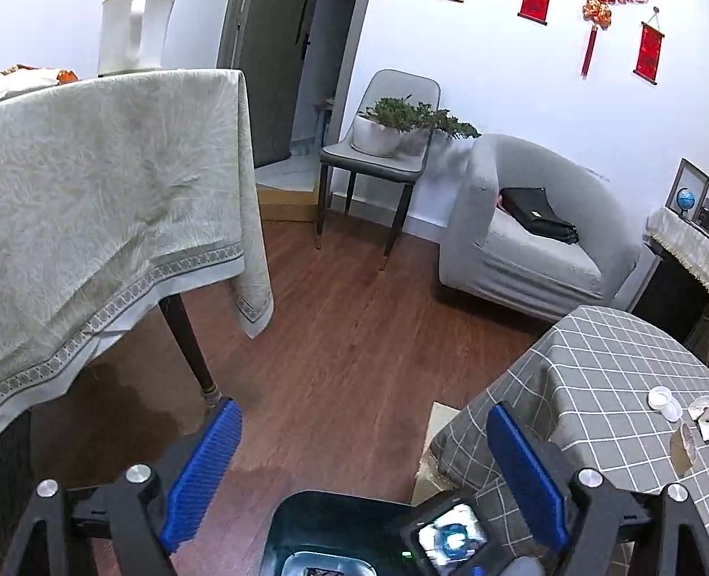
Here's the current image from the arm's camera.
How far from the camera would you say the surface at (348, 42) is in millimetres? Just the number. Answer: 1466
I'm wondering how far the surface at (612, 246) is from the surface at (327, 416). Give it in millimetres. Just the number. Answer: 1127
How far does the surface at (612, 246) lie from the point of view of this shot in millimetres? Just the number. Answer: 1019
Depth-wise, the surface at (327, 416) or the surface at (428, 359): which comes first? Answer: surface at (327, 416)
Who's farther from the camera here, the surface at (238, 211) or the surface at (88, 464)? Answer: surface at (88, 464)
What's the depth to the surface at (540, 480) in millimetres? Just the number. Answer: 71
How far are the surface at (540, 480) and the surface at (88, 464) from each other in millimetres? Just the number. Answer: 873
